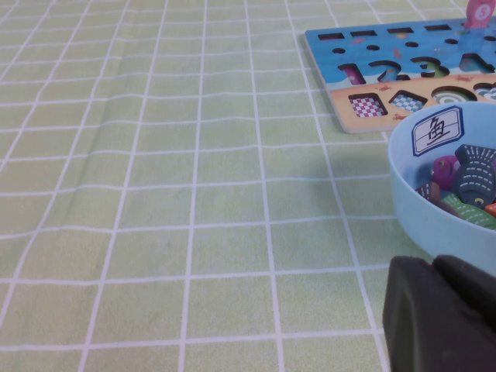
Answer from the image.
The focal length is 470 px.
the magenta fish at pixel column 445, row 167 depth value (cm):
30.5
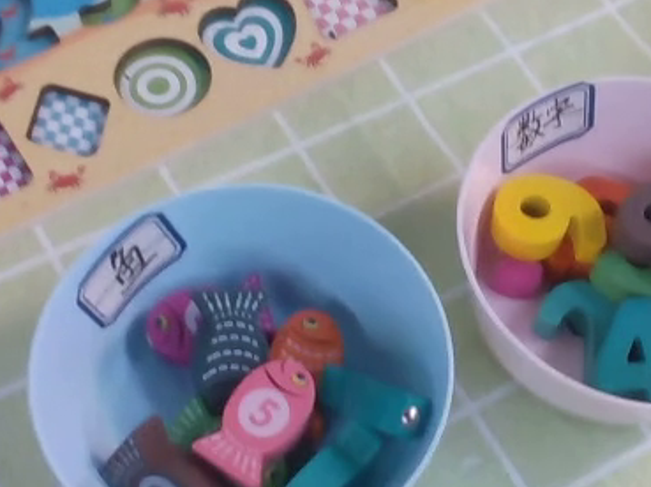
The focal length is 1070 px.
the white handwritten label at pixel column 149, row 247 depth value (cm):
33.3
